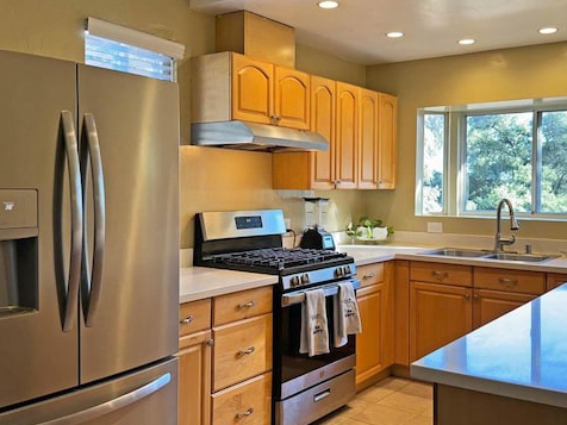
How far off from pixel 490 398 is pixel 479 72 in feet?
11.2

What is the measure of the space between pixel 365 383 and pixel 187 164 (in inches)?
75.4

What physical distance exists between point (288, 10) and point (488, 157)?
7.26 feet

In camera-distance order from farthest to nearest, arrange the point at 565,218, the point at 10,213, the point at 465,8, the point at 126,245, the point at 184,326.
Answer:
1. the point at 565,218
2. the point at 465,8
3. the point at 184,326
4. the point at 126,245
5. the point at 10,213

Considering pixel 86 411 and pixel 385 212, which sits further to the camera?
pixel 385 212

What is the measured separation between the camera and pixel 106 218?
78.7 inches

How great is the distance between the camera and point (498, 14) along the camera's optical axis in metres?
3.37

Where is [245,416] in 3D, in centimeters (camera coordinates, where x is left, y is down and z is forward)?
(18, 101, 289)

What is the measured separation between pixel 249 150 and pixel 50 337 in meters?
2.14

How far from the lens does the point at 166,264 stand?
87.5 inches

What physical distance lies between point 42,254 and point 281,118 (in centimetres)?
202

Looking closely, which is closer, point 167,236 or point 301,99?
point 167,236

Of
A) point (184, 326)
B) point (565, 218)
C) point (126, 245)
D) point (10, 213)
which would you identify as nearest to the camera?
point (10, 213)

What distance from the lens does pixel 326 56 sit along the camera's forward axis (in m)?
4.43

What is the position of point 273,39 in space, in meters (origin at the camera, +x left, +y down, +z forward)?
(0.06, -1.07, 3.53)

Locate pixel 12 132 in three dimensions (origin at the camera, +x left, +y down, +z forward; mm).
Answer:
(804, -238, 1740)

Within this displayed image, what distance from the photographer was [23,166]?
5.80 ft

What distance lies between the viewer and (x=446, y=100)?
14.8 feet

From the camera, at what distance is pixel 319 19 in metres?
3.53

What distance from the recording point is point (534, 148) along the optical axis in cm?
435

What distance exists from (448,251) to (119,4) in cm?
290

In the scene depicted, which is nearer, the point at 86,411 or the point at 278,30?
the point at 86,411

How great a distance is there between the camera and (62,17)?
2.67 metres
